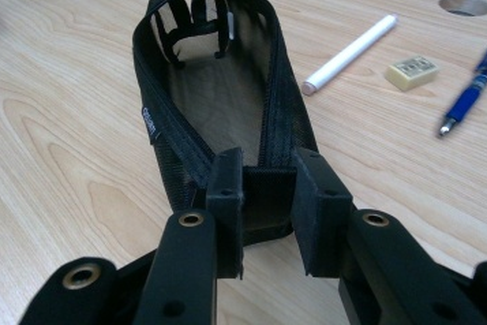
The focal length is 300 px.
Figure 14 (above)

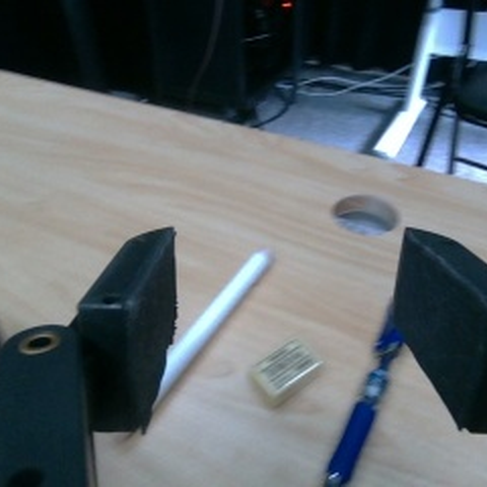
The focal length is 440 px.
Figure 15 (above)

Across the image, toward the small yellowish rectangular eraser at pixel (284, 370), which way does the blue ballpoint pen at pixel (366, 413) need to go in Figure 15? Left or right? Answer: left
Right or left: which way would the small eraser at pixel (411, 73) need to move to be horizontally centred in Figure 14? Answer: left
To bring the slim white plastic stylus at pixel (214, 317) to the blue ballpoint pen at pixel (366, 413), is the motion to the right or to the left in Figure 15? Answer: right
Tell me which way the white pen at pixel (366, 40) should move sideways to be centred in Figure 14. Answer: left
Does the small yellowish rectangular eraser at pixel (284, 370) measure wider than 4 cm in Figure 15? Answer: no
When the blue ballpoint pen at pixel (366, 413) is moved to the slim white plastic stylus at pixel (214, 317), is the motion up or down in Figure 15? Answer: up
